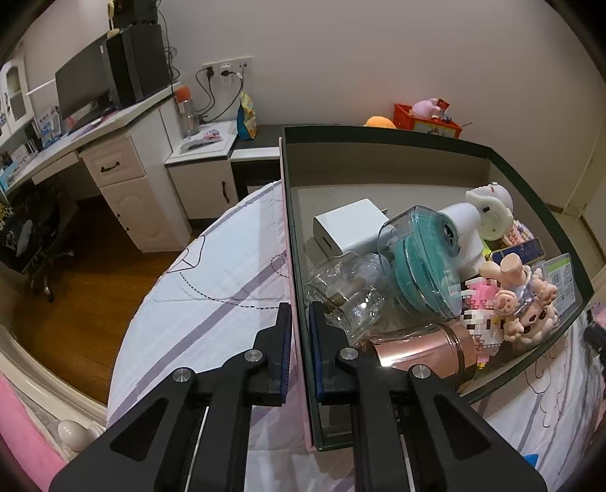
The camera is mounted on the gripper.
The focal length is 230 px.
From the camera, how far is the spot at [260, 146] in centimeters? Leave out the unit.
93
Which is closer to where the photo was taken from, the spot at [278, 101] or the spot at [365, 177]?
spot at [365, 177]
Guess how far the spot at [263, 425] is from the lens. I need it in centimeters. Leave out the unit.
10
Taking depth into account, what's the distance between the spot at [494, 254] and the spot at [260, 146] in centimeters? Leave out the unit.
97
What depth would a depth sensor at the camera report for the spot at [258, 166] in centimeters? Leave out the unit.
91
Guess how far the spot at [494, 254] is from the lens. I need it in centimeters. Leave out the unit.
13
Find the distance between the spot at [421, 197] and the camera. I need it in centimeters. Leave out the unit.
22
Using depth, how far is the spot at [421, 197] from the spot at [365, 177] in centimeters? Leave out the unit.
6
